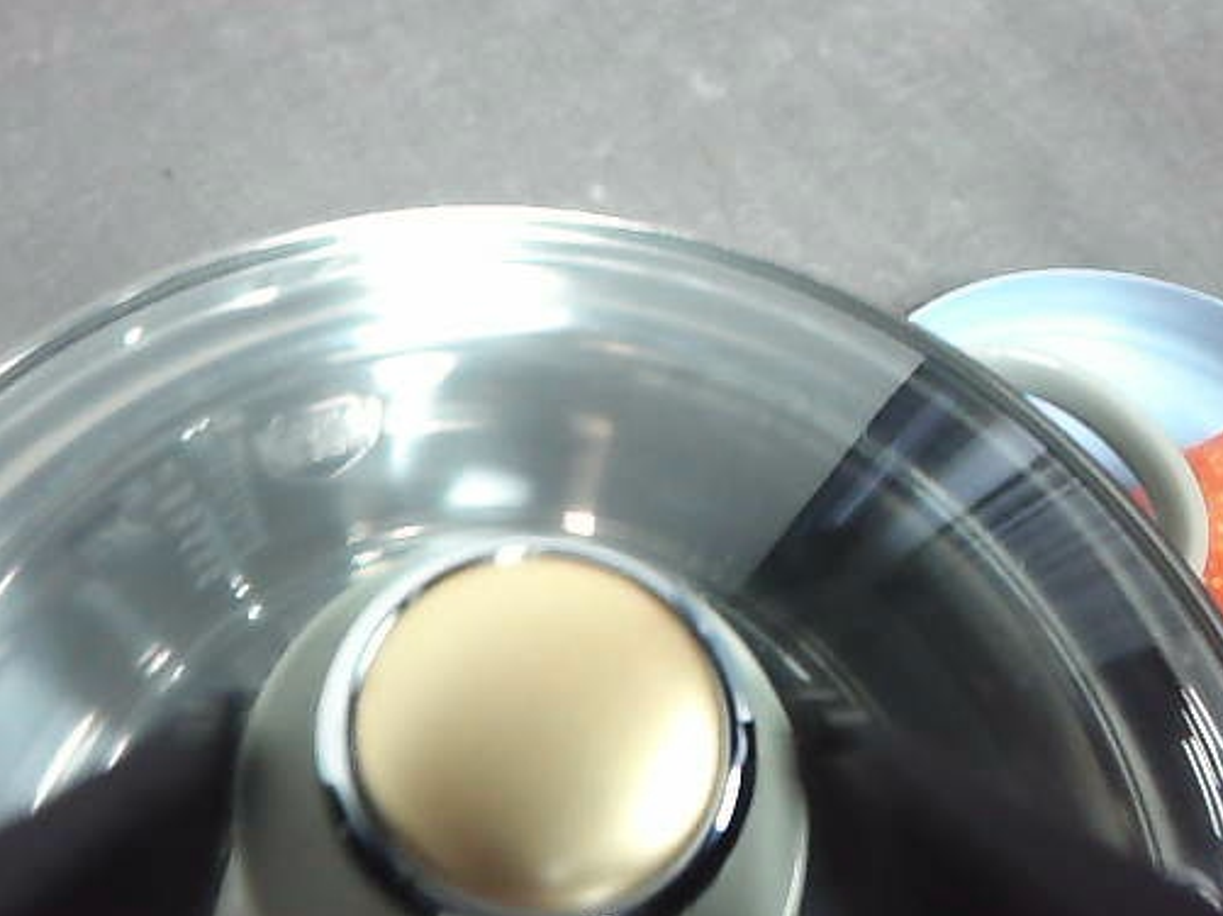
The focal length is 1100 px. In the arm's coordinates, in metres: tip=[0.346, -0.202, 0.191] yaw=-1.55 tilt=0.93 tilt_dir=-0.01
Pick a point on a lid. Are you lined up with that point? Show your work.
Lid: at (342, 405)
Where the gripper would land if it went straight down: (519, 721)
Gap right in the picture: about -0.034 m
Gap up in the picture: about 0.089 m
Picture right, in the arm's axes = (cos(yaw), sin(yaw)) = (cos(-1.55), sin(-1.55)) = (0.021, -1.000)
Picture up, in the arm's axes = (-sin(yaw), cos(yaw)) = (1.000, 0.021)
Move = gap right * picture right + gap up * picture up = -0.034 * (0.021, -1.000) + 0.089 * (1.000, 0.021) = (0.088, 0.036) m
New position = tip + move = (0.346, -0.202) + (0.088, 0.036) = (0.434, -0.166) m
Length of the move = sqrt(0.088^2 + 0.036^2) = 0.095 m
Lined up (within 0.02 m)? 0.095 >= 0.02, so no
